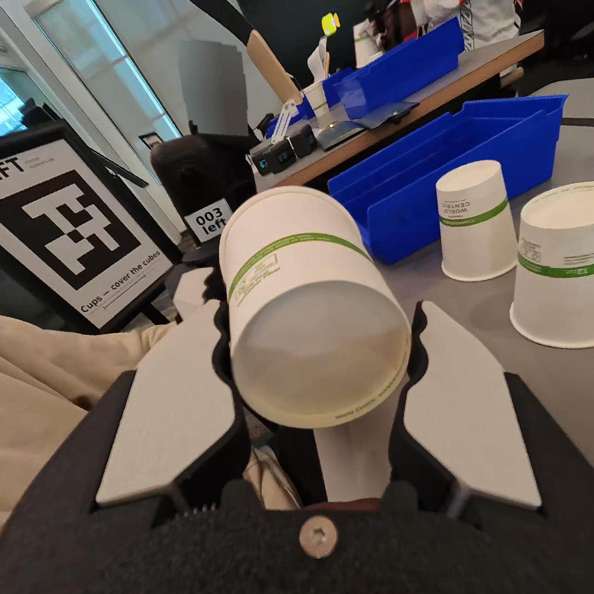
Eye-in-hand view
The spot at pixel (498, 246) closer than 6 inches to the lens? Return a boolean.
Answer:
False
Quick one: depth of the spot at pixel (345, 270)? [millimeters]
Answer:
98
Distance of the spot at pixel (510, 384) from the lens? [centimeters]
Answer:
7.7
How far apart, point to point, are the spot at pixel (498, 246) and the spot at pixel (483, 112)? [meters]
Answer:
0.330
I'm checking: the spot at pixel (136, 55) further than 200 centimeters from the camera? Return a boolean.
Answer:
True
